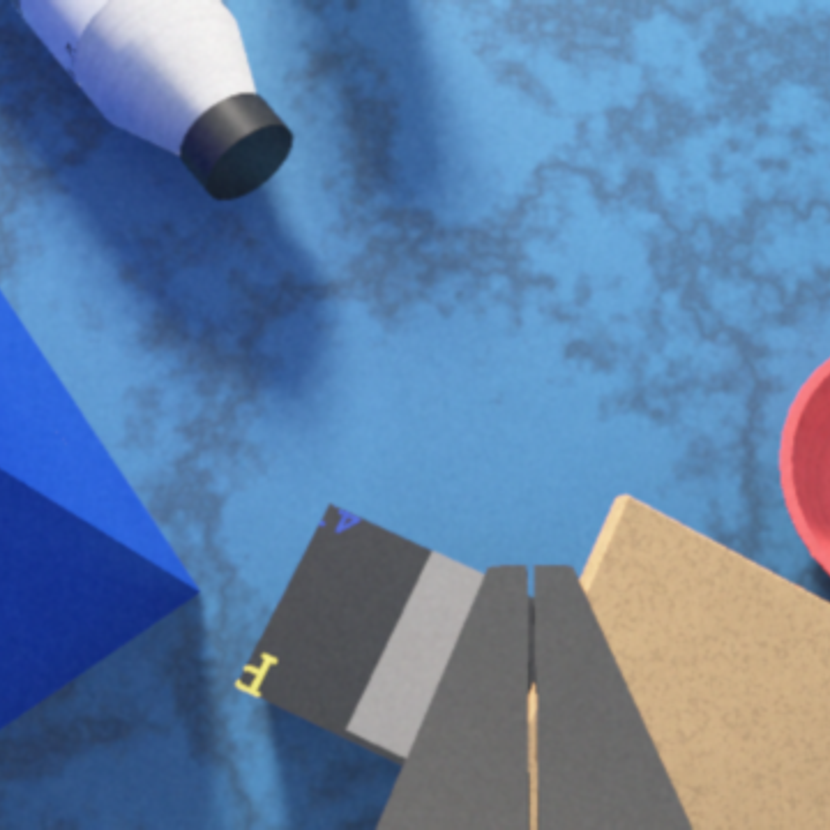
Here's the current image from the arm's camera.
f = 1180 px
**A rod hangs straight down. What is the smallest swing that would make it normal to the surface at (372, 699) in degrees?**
0

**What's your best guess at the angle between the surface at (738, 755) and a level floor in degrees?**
15

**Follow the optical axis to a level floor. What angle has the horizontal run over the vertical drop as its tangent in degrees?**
16

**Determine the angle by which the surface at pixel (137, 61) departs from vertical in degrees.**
56

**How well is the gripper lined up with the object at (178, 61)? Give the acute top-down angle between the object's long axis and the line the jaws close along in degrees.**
51

